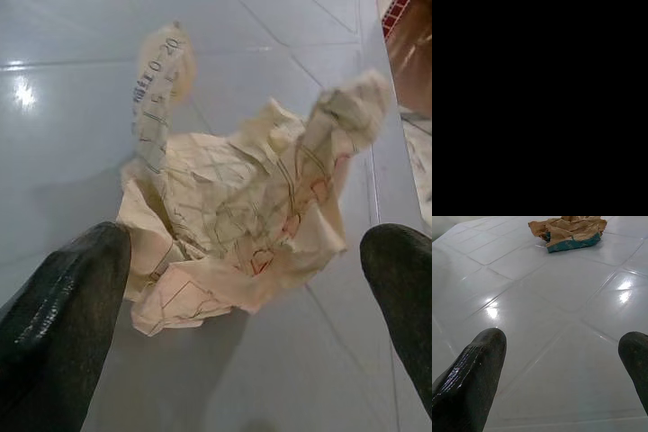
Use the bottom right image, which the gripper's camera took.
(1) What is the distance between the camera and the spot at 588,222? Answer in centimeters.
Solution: That's 34.2 centimeters.
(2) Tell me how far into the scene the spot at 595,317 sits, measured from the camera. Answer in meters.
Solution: About 0.176 meters from the camera.
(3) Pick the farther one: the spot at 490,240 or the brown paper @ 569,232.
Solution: It's the spot at 490,240.
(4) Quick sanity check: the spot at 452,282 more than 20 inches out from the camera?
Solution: No
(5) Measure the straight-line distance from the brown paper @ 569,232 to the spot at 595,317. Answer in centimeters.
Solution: approx 23.4 centimeters
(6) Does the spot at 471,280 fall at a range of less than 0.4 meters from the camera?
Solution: Yes
